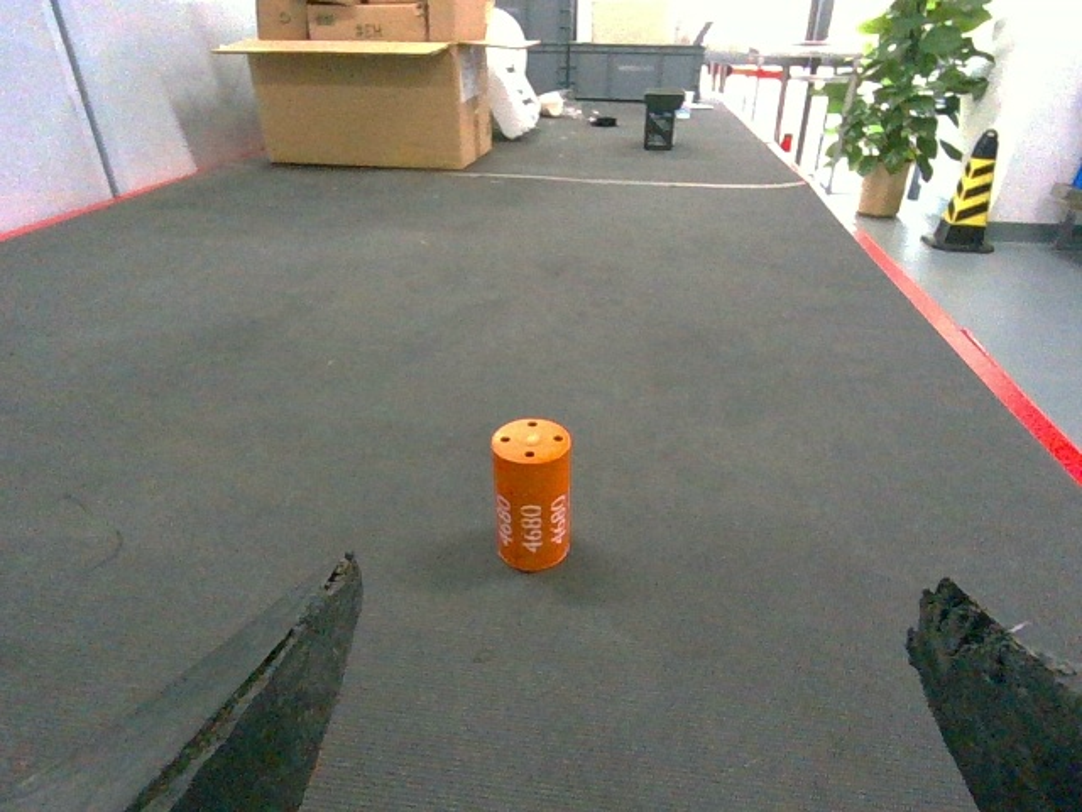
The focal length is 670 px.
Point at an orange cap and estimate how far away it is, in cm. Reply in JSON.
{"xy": [533, 494], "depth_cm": 37.2}
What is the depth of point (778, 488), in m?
0.480
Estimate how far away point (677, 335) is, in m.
0.719
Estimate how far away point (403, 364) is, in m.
0.650
